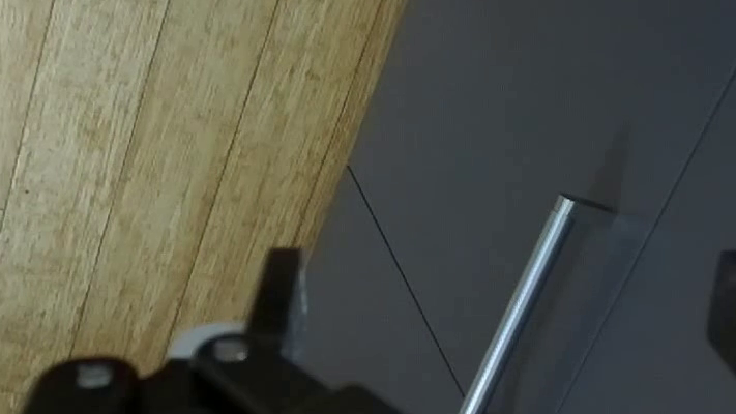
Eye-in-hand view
I want to know how far point (566, 233) is from the camera. Give it in centimeters. Round it.
46 centimeters
is the dark door seen at (541, 45) nearer to camera compared to point (101, 30)
Return a boolean.
true
Tell me: the bar handle seen at (522, 308) or point (363, 308), which is nearer the camera?
the bar handle seen at (522, 308)
Can you measure point (101, 30) to the dark door seen at (541, 45)? Give it in centimeters. Round it.
64 centimeters
Is point (3, 347) more than 50 centimeters from where the picture was taken? Return a boolean.
true
Distance from camera to point (46, 111): does it exceed 60 centimeters? Return a boolean.
true
Along the viewing direction, how far away is point (47, 111)? Give it in centimeters. Round it.
102 centimeters
Please report the distance between the lens and point (333, 148). Give it in centimeters. Round it.
112 centimeters
